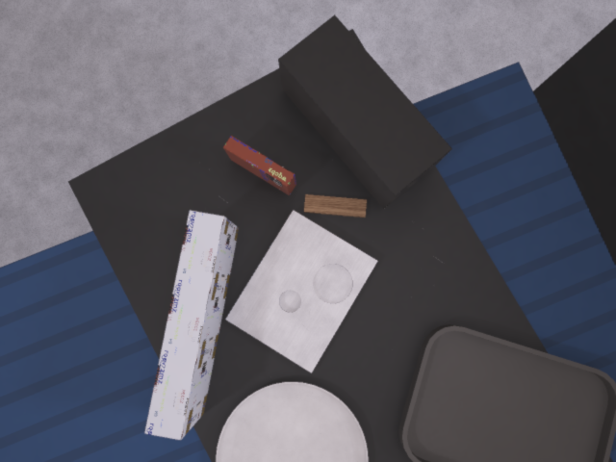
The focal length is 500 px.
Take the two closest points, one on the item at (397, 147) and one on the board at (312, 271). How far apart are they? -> approx. 6 cm
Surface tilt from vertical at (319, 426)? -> approx. 90 degrees
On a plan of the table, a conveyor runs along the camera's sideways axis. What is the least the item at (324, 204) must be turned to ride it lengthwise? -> approx. 5 degrees
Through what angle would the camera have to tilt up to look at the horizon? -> approx. 84 degrees
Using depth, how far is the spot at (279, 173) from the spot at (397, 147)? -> approx. 13 cm
